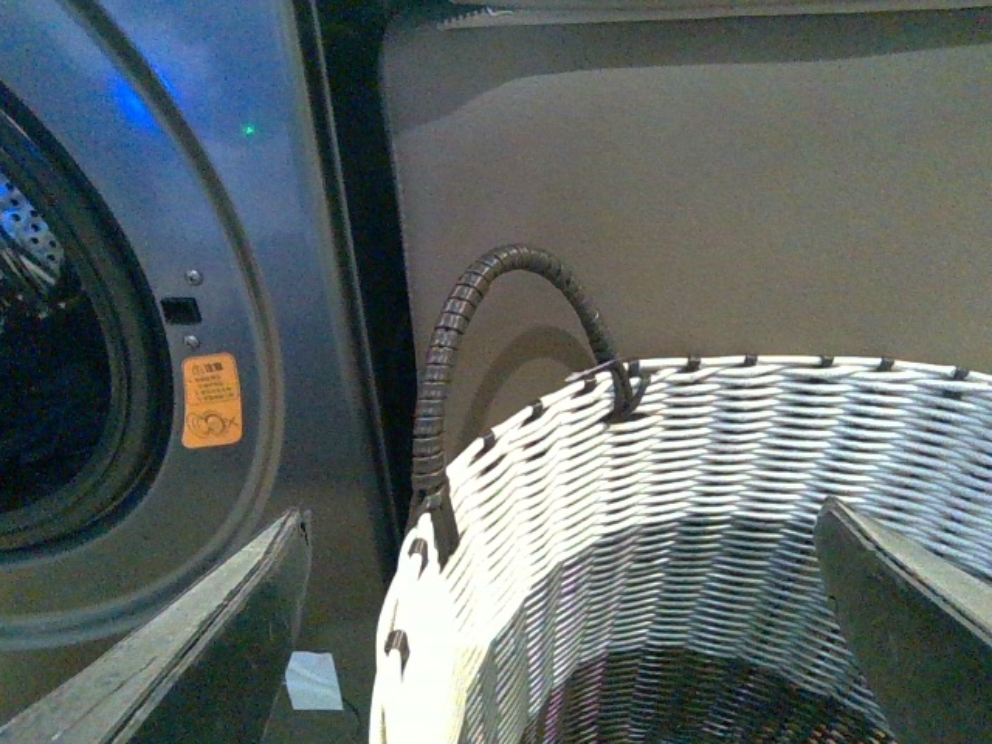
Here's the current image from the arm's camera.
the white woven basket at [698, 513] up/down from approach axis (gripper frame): 20.5 centimetres down
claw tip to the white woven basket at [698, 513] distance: 32.9 centimetres
